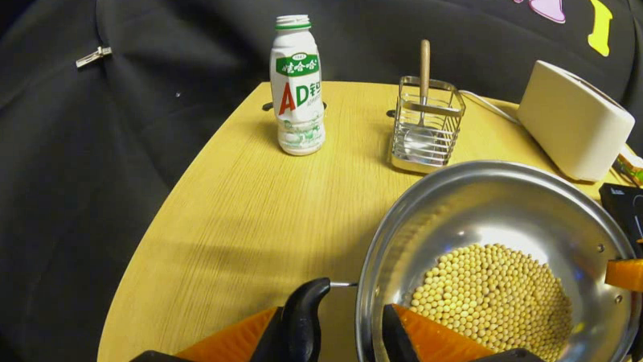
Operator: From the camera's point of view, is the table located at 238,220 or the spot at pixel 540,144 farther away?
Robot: The spot at pixel 540,144.
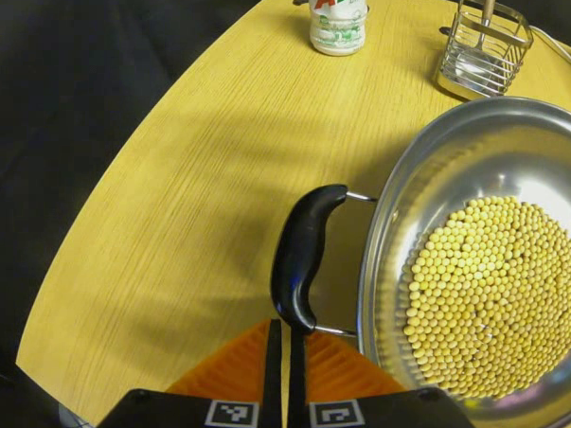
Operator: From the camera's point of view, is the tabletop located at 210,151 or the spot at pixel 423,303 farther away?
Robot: The tabletop located at 210,151.
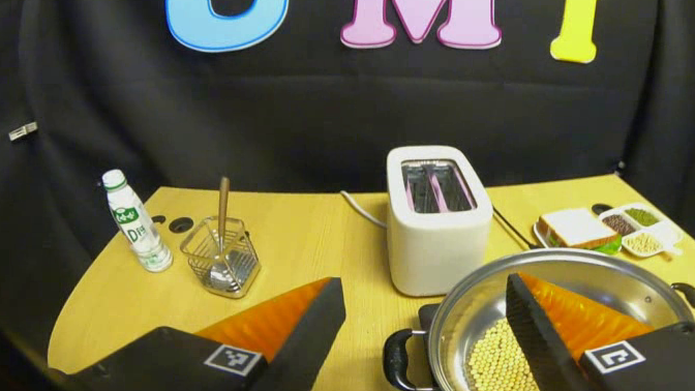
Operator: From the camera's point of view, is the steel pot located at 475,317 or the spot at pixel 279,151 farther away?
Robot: The spot at pixel 279,151.
